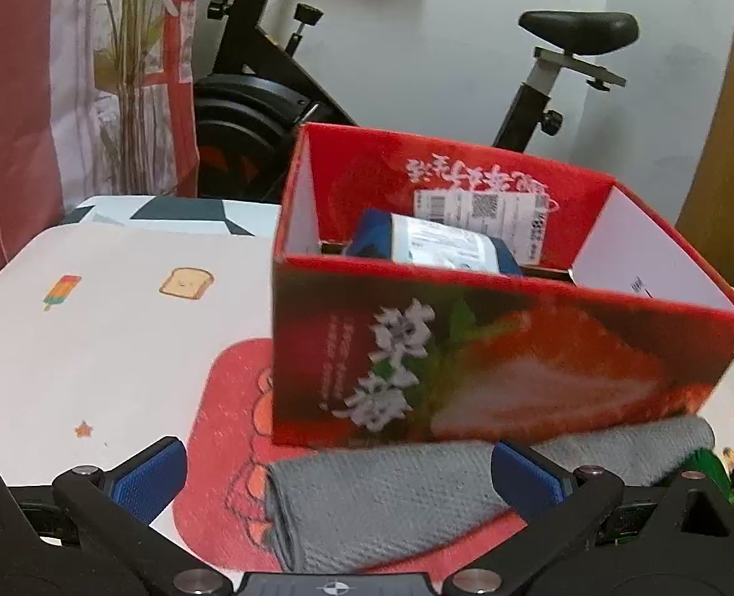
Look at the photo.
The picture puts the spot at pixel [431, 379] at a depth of 23.7 centimetres.
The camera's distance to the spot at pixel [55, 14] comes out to 34.0 centimetres.
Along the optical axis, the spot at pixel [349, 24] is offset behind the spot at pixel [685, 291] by 70.9 centimetres.
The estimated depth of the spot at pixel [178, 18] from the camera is 61.8 centimetres.
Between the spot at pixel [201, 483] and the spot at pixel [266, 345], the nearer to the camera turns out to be the spot at pixel [201, 483].
